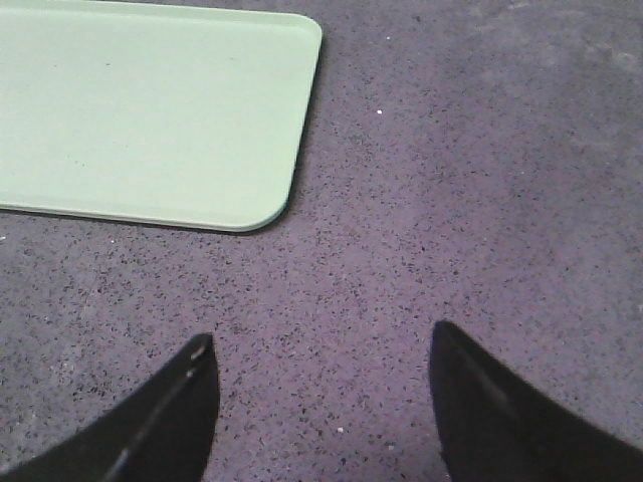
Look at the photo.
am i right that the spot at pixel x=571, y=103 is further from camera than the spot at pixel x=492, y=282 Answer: Yes
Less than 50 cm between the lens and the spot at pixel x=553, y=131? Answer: Yes
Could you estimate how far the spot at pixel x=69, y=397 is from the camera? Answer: ~28.1 cm
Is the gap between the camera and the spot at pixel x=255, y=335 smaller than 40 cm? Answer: Yes
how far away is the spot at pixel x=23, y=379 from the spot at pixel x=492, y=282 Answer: ~29.0 cm
